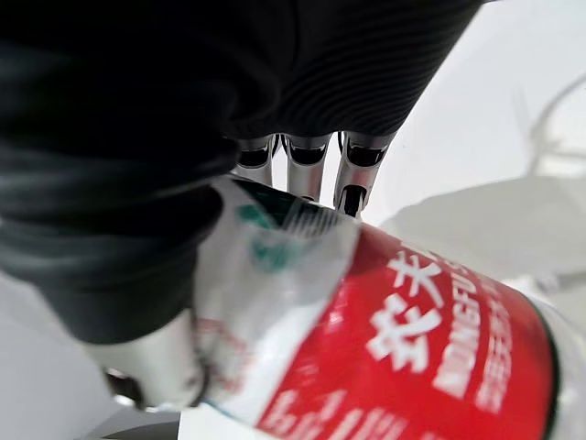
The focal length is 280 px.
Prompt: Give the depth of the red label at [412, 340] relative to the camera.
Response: Roughly 73 mm.

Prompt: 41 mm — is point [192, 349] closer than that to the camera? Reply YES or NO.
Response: NO.

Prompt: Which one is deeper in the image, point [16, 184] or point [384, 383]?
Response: Point [384, 383] is the more distant one.

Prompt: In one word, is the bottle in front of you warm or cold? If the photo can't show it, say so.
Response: Unknown

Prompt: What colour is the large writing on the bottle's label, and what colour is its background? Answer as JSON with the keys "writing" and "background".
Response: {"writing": "white", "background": "red"}

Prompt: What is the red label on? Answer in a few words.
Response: On the bottle

